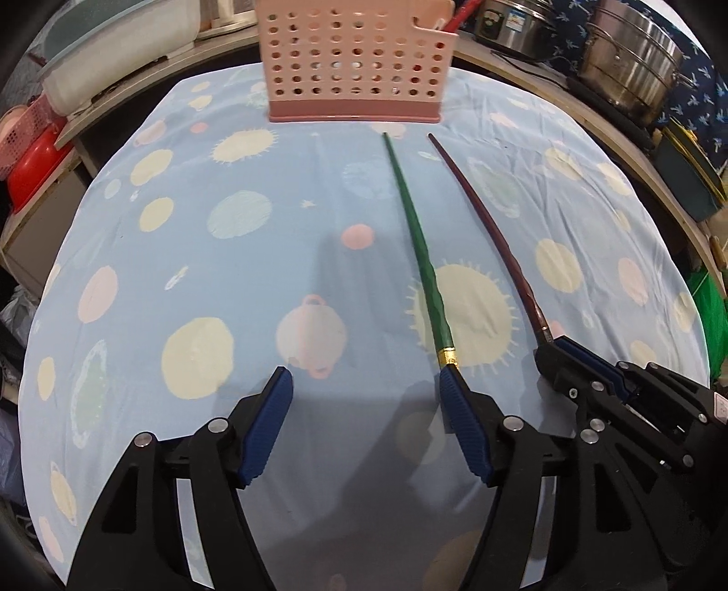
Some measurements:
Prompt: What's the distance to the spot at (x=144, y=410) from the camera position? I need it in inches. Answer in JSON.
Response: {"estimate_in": 4}

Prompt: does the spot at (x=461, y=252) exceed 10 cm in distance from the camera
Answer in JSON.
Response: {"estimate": true}

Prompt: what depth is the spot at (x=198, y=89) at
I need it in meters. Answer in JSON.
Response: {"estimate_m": 0.29}

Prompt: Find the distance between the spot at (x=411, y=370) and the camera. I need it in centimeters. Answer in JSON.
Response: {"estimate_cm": 13}

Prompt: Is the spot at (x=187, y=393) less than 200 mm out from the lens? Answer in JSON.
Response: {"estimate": true}

